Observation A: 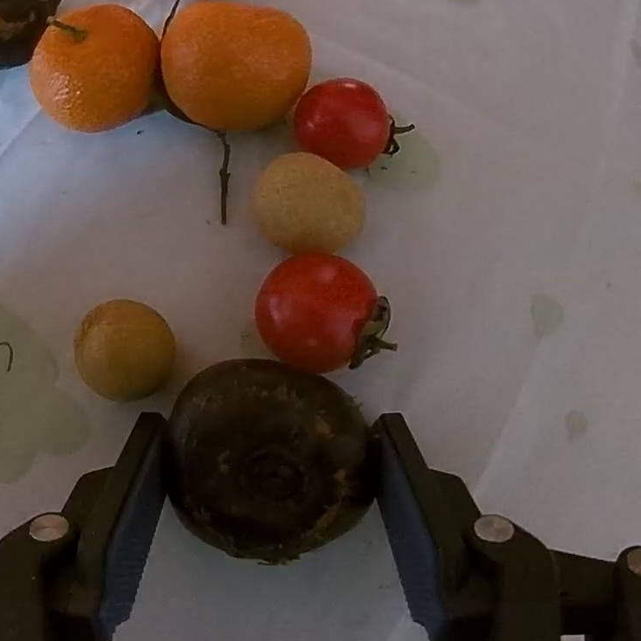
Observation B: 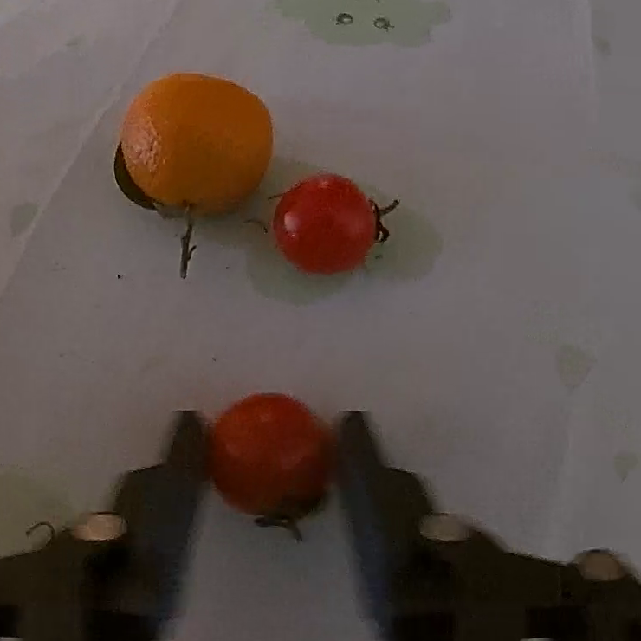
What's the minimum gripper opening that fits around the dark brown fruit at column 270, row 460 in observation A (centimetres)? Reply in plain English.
For the dark brown fruit at column 270, row 460 in observation A, the width is 4.0 centimetres.
